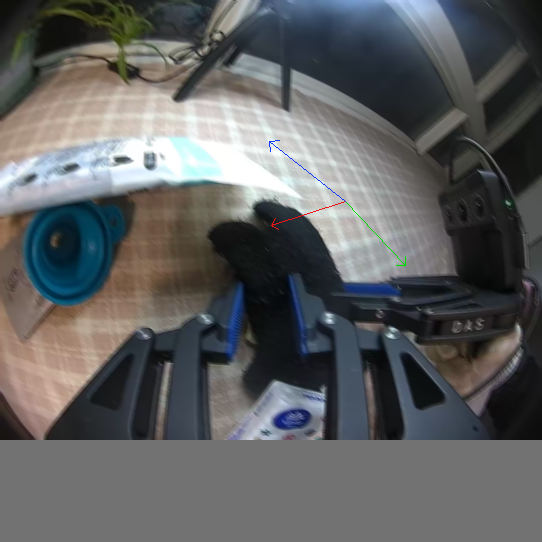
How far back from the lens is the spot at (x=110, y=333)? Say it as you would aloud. Nine centimetres.
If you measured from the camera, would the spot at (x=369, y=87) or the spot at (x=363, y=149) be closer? The spot at (x=363, y=149).
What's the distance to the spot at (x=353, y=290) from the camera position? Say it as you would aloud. Fourteen centimetres.
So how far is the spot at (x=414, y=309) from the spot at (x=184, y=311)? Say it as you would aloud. Fourteen centimetres.
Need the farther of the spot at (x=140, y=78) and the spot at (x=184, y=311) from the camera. The spot at (x=140, y=78).
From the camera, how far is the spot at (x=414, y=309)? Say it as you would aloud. Nine centimetres.
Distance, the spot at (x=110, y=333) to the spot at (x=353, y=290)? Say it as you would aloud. Seventeen centimetres.
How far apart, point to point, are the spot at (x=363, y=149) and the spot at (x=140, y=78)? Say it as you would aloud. Forty-one centimetres.
